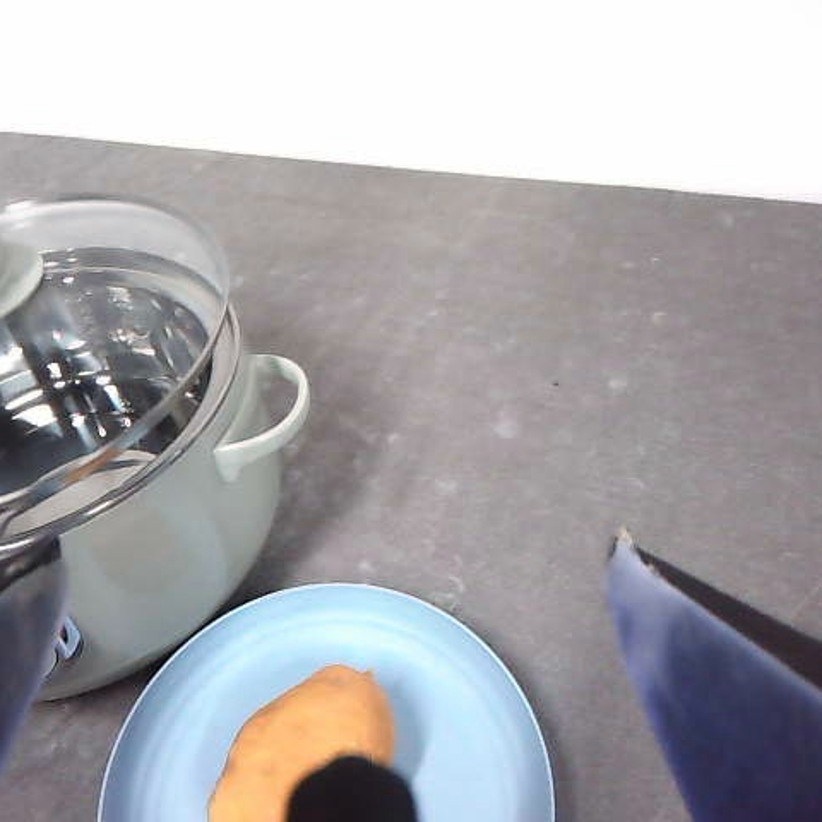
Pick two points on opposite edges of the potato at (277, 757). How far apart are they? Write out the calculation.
Actual size ≈ 8.1 cm
Edges: (215, 791), (386, 700)
Size in pixels = √((386 − 215)² + (791 − 700)²) = 194 px
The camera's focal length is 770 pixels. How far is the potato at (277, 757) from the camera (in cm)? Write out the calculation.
Depth = focal length × actual size ÷ size in pixels = 770 × 8.1 ÷ 194 = 32.1 cm
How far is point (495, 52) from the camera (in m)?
0.69
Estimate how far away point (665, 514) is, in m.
0.45
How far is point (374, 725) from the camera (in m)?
0.33
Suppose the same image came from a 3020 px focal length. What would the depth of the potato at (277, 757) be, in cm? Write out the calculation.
Depth = focal length × actual size ÷ size in pixels = 3020 × 8.1 ÷ 194 = 126.1 cm
